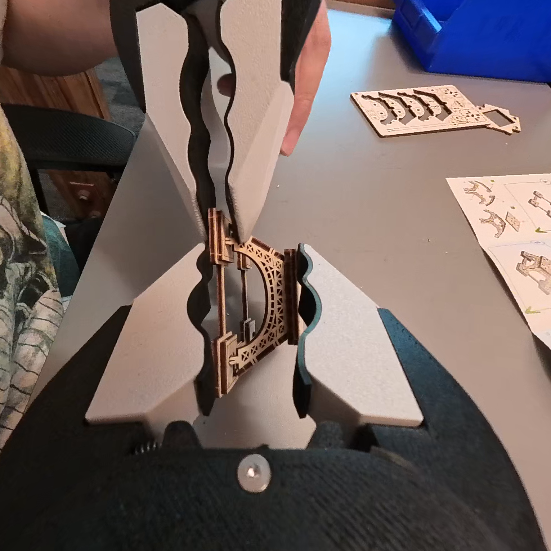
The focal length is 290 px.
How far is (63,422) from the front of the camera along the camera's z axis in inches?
2.27

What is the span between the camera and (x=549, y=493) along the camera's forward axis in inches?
7.83

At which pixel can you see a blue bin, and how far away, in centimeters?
(506, 26), 40.8 centimeters

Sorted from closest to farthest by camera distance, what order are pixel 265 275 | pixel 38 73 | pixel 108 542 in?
pixel 108 542 → pixel 265 275 → pixel 38 73

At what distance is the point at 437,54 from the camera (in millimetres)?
433

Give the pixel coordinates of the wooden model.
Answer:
[254, 303]

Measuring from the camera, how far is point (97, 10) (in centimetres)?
21.6

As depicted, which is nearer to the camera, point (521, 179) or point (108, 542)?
point (108, 542)

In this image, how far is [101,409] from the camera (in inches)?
2.38

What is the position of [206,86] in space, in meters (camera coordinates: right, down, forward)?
(-0.037, -0.099, 0.148)

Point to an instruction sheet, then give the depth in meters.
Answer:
[536,254], 0.281 meters

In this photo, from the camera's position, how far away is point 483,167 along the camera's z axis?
1.176 feet

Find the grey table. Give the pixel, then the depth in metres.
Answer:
[394,262], 0.270 metres

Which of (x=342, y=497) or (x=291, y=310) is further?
(x=291, y=310)

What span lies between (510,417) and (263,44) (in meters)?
0.274

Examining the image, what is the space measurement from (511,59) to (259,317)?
549 millimetres

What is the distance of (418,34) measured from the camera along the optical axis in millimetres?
449

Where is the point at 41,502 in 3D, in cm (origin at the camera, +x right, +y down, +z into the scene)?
(-4.0, 3.8, 4.7)

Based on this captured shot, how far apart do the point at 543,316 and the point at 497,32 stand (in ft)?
1.323

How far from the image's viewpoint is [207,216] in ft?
0.425

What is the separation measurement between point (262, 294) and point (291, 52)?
6.14 inches

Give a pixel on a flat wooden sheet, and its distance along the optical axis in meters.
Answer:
(432, 112), 0.397 meters
